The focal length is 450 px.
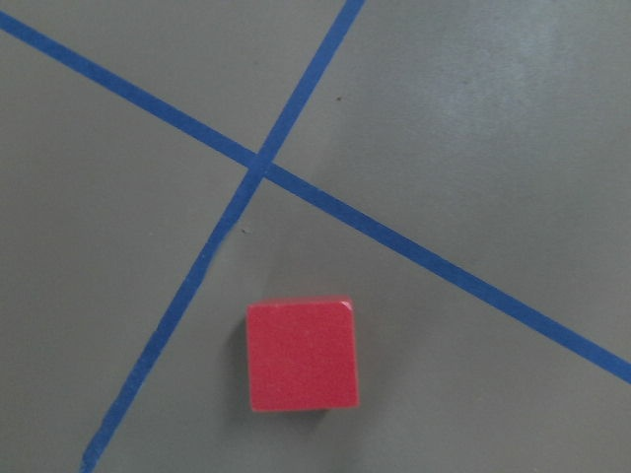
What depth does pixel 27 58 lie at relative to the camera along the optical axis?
27.7 cm

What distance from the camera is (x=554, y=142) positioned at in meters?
0.260

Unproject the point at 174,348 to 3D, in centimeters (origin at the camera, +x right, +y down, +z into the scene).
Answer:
(-8.3, 6.7, 26.6)

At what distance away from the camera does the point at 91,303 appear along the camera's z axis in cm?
27.0

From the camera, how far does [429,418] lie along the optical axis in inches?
10.24

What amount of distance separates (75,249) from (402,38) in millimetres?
231

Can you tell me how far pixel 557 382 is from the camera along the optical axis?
0.257 m

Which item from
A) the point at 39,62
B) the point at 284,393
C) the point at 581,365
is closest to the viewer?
the point at 284,393

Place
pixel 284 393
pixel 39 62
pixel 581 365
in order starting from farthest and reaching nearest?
pixel 39 62 → pixel 581 365 → pixel 284 393

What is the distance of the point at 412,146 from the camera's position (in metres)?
0.264

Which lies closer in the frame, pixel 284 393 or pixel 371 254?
pixel 284 393

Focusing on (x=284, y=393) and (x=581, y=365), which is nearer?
(x=284, y=393)

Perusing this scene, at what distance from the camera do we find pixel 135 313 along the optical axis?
26.8 cm

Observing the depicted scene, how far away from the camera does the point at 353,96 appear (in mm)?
267

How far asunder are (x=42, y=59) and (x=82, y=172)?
0.246 ft

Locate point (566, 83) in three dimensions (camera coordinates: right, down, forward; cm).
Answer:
(14.4, -8.7, 26.1)

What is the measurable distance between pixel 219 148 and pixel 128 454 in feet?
0.618

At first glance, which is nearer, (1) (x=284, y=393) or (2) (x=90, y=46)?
(1) (x=284, y=393)

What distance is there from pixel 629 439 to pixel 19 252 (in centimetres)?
37.1

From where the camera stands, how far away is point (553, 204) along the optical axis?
0.259 m

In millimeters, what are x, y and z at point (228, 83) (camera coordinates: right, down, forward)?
(-52, -90, 271)

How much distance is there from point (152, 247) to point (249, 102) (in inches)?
4.08

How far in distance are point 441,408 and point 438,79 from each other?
190mm
